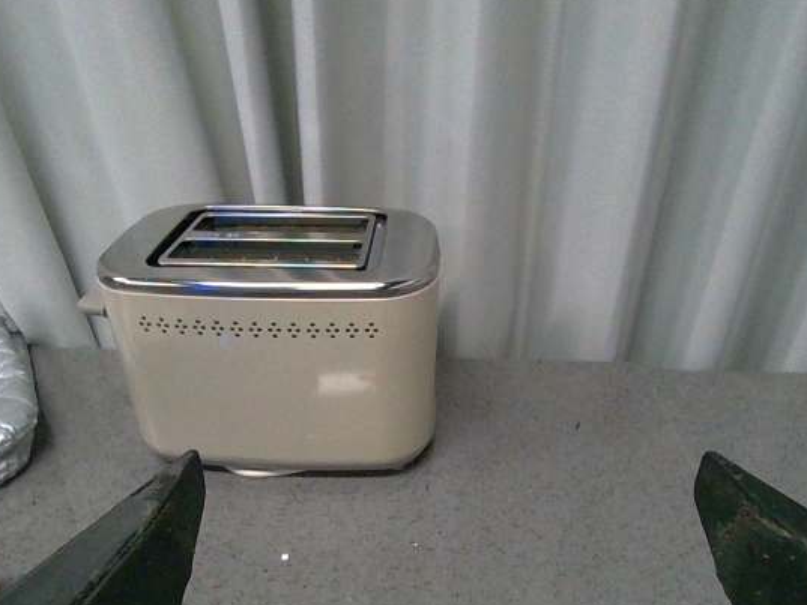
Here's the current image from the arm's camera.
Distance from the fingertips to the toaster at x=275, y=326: 32 cm.
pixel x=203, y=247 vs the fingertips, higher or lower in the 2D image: Higher.
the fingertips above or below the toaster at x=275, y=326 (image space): Below.
